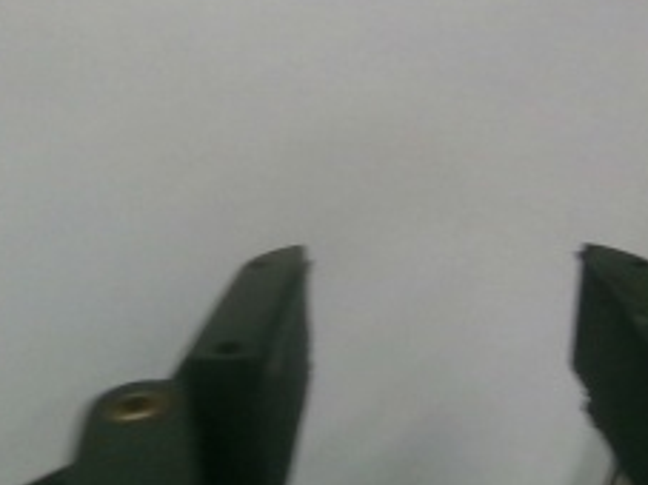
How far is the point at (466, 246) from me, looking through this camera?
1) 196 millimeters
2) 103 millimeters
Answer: 1
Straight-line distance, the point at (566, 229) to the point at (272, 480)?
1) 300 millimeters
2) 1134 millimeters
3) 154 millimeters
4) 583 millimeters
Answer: 3
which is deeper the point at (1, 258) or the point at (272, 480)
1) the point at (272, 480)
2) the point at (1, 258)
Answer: 2
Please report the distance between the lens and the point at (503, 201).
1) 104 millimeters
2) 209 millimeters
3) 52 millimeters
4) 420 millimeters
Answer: 2
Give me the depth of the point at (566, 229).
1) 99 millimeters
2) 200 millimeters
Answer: 2
